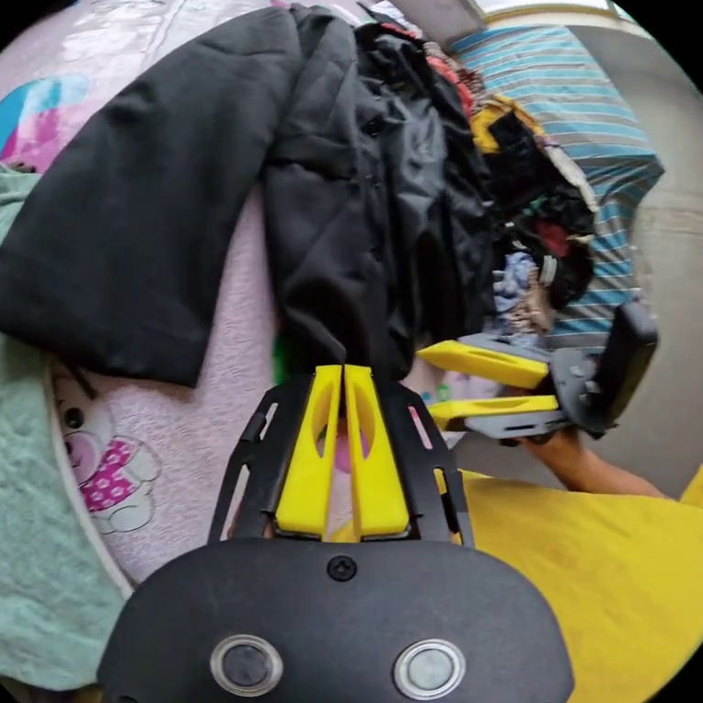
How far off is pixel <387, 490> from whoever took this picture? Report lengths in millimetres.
67

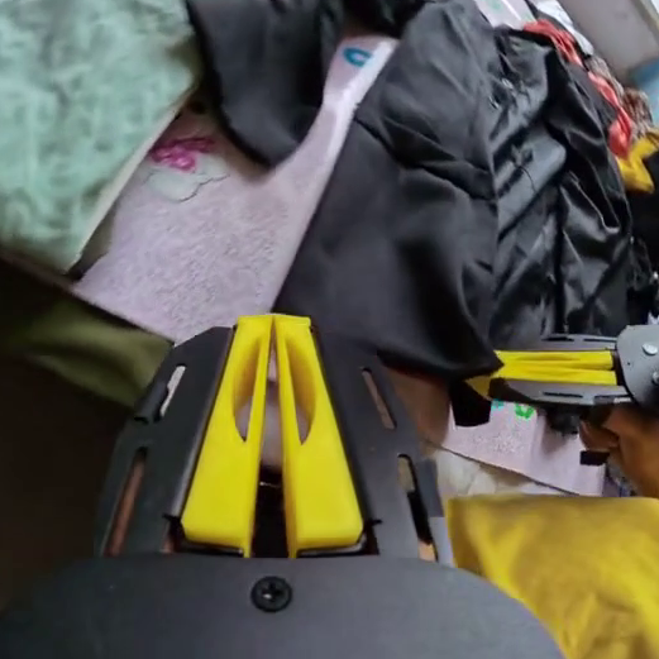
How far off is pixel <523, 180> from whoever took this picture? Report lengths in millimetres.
484

